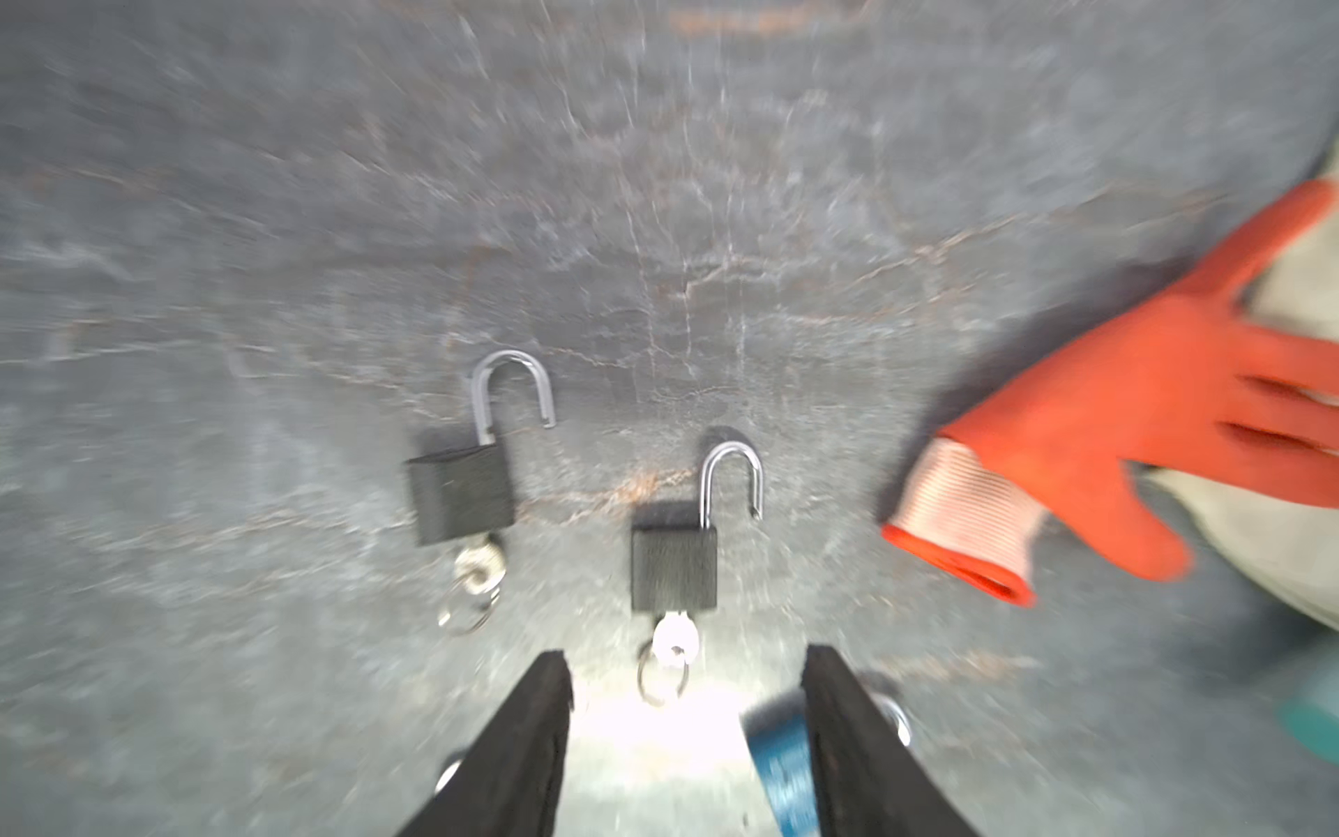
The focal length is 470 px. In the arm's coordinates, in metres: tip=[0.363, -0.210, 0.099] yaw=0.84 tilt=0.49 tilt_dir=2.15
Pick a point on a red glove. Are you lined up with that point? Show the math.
Red glove: at (1174, 388)
Where the gripper would land: (643, 563)
Error right in the picture: about 0.192 m
Error up in the picture: about 0.060 m
Picture right, in the arm's axes = (cos(yaw), sin(yaw)) = (cos(0.84), sin(0.84)) = (0.667, 0.745)
Picture up, in the arm's axes = (-sin(yaw), cos(yaw)) = (-0.745, 0.667)
Move = error right * picture right + error up * picture up = 0.192 * (0.667, 0.745) + 0.060 * (-0.745, 0.667) = (0.083, 0.183) m
New position = tip + move = (0.363, -0.210) + (0.083, 0.183) = (0.446, -0.027) m
Length of the move = sqrt(0.083^2 + 0.183^2) = 0.201 m
Lined up (within 0.02 m)? 0.201 >= 0.02, so no
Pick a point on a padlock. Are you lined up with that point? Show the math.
Padlock: at (457, 480)
Where the gripper would land: (643, 563)
Error right in the picture: about -0.064 m
Error up in the picture: about 0.030 m
Picture right, in the arm's axes = (cos(yaw), sin(yaw)) = (cos(0.84), sin(0.84)) = (0.667, 0.745)
Picture up, in the arm's axes = (-sin(yaw), cos(yaw)) = (-0.745, 0.667)
Move = error right * picture right + error up * picture up = -0.064 * (0.667, 0.745) + 0.030 * (-0.745, 0.667) = (-0.065, -0.028) m
New position = tip + move = (0.363, -0.210) + (-0.065, -0.028) = (0.298, -0.238) m
Length of the move = sqrt((-0.065)^2 + (-0.028)^2) = 0.071 m
Lined up (within 0.02 m)? 0.071 >= 0.02, so no
